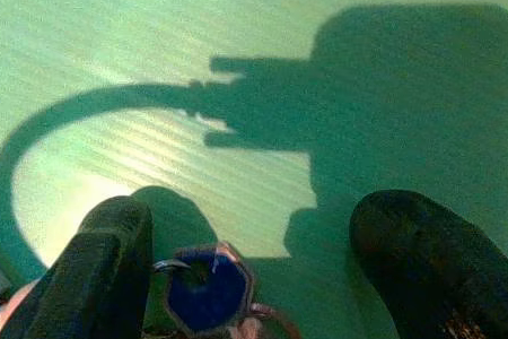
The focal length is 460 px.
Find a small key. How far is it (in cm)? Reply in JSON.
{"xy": [208, 297], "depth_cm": 10.2}
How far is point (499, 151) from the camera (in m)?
0.110
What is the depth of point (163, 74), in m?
0.109
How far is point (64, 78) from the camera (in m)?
0.109
